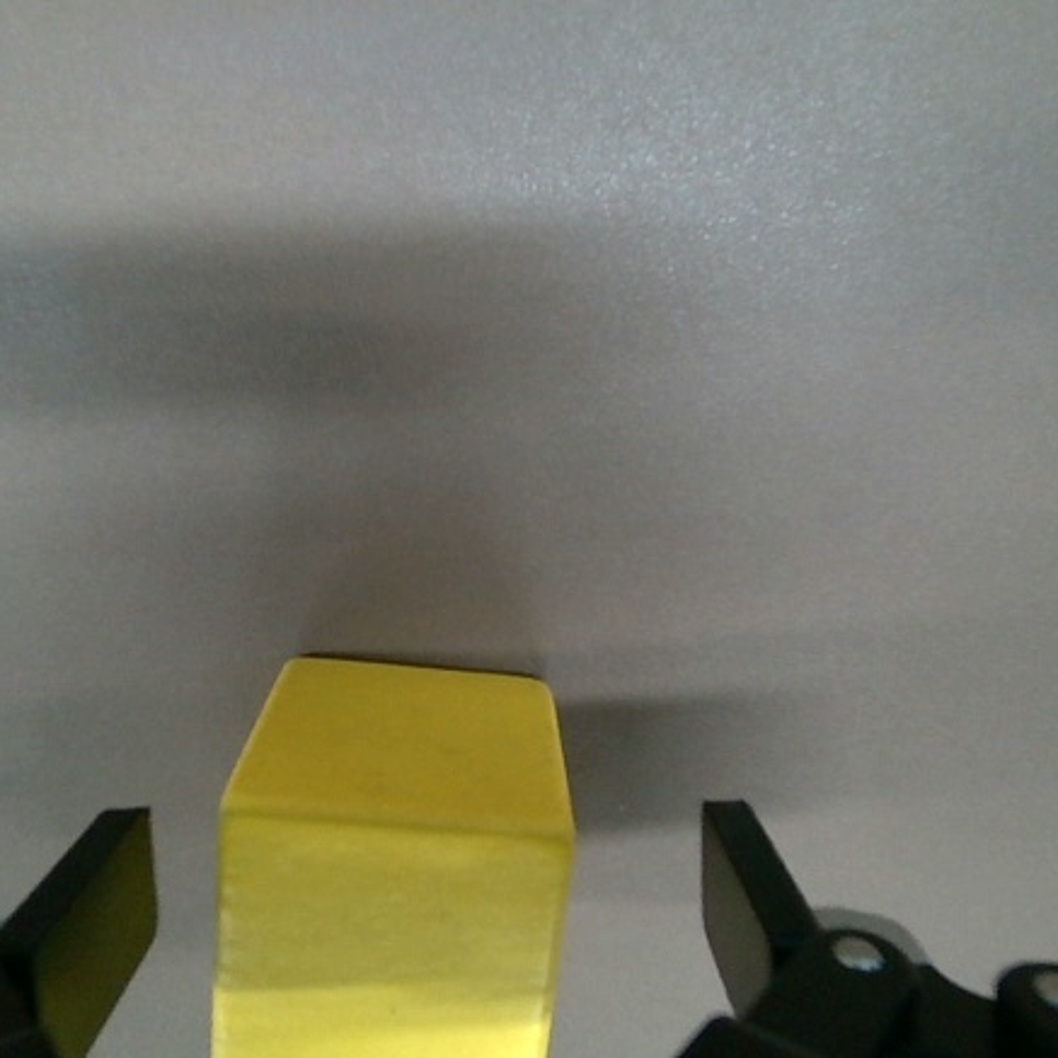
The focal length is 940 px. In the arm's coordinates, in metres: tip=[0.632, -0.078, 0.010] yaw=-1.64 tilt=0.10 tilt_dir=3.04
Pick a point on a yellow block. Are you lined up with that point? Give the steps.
Yellow block: at (395, 814)
Spot straight below the gripper: (428, 821)
Error right in the image ≈ -0.002 m
Error up in the image ≈ 0.020 m
Image right, in the arm's axes = (cos(yaw), sin(yaw)) = (cos(-1.64), sin(-1.64)) = (-0.069, -0.998)
Image up, in the arm's axes = (-sin(yaw), cos(yaw)) = (0.998, -0.069)
Move = error right · image right + error up · image up = -0.002 · (-0.069, -0.998) + 0.020 · (0.998, -0.069) = (0.020, 0.001) m
New position = tip + move = (0.632, -0.078) + (0.020, 0.001) = (0.652, -0.077) m
Length of the move = √(0.020² + 0.001²) = 0.02002 m
Lined up (within 0.02 m)? 0.02002 ≥ 0.02, so no
